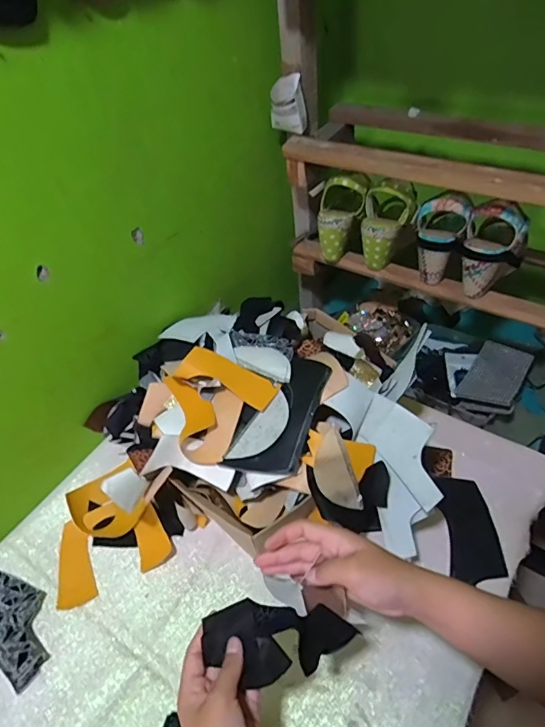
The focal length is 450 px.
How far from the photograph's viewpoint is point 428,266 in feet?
2.44

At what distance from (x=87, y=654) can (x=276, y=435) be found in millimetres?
349

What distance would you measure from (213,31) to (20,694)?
89.1 cm

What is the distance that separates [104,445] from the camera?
0.74 metres

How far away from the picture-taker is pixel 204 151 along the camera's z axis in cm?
73.8

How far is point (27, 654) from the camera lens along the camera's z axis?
523 millimetres

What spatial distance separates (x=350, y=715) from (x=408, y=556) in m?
0.18

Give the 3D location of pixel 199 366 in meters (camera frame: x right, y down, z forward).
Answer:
(-0.097, 0.004, 0.603)

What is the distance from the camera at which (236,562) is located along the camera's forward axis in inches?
23.90

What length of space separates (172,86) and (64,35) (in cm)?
18.5

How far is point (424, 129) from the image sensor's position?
30.62 inches

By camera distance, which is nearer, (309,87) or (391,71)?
(309,87)

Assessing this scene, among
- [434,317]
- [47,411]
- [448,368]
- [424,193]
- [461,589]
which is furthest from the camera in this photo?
[434,317]

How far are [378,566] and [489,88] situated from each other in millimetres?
866

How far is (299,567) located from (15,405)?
1.404 feet

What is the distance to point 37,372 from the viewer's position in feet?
1.99

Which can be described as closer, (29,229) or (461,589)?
(461,589)

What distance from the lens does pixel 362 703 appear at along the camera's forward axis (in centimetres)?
49.6

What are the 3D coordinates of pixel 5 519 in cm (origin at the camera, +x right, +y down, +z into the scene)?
(-39.1, 22.8, 66.5)

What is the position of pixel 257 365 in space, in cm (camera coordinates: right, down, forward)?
(-2.1, 0.2, 62.6)

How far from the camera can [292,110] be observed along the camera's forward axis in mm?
747

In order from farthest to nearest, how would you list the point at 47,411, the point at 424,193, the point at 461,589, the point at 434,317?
the point at 434,317, the point at 424,193, the point at 47,411, the point at 461,589
